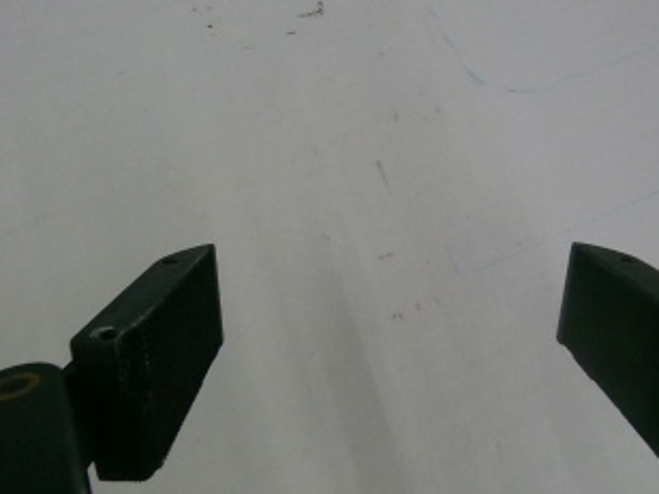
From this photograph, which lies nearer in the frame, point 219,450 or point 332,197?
point 219,450

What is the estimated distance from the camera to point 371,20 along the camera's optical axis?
24.0 cm

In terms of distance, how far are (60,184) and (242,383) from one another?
0.401 feet

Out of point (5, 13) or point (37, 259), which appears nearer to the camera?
point (37, 259)

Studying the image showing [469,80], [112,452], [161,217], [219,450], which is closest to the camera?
[112,452]

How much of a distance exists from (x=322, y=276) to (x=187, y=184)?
75 millimetres

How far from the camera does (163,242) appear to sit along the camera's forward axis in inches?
8.19

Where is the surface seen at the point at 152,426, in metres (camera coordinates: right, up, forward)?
(-0.027, -0.028, 0.073)

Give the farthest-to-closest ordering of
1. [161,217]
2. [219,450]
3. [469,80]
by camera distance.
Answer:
[469,80] → [161,217] → [219,450]

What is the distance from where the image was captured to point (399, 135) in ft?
0.73

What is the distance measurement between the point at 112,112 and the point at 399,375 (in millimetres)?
180

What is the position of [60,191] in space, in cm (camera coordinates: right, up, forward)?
(-12.1, 2.5, 21.3)

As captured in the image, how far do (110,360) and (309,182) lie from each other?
0.16 metres

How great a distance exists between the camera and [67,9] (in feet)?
0.78

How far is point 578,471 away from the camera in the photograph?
18.7 centimetres

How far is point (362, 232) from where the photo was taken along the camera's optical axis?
21.1 cm

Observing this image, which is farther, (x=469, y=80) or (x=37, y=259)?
(x=469, y=80)

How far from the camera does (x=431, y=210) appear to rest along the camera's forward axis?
0.21 metres

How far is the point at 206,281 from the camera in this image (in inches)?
3.76

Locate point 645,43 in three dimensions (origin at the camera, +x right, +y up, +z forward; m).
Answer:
(0.169, 0.109, 0.240)

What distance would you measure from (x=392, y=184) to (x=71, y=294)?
14.9 centimetres

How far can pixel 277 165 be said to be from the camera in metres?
0.22

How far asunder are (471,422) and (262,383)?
0.291 feet
